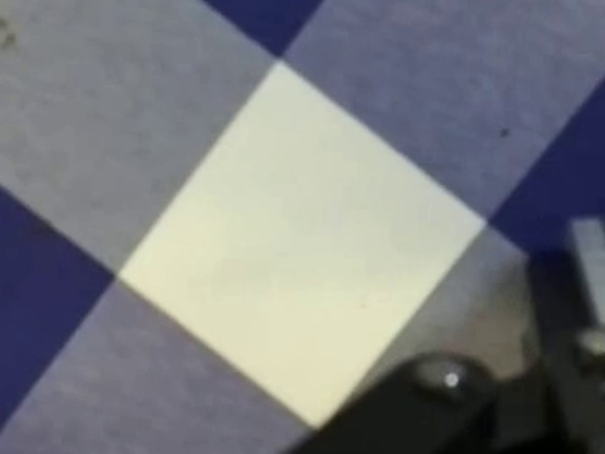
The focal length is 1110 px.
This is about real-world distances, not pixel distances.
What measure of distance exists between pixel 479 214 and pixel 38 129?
0.070m

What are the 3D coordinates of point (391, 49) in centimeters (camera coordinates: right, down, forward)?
(1.4, -2.7, 16.7)

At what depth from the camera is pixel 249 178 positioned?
0.175m

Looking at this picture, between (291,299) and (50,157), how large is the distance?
4.4cm

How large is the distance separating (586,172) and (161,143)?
0.066m

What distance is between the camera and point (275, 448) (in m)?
0.182

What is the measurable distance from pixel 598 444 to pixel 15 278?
11.0 cm

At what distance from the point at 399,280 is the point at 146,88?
49 mm

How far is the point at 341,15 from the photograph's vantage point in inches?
6.60

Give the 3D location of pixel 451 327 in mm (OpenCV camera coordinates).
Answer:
(23, 16, 172)

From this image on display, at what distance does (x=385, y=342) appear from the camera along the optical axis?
0.574ft

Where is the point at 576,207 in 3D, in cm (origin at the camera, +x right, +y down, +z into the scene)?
(4.2, -0.3, 16.5)

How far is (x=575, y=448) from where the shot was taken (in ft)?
0.352

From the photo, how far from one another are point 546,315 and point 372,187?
0.128ft

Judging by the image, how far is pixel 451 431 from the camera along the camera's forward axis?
0.108 meters

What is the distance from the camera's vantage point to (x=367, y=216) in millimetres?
172

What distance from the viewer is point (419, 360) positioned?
0.122m

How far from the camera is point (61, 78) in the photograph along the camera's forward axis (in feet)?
0.584
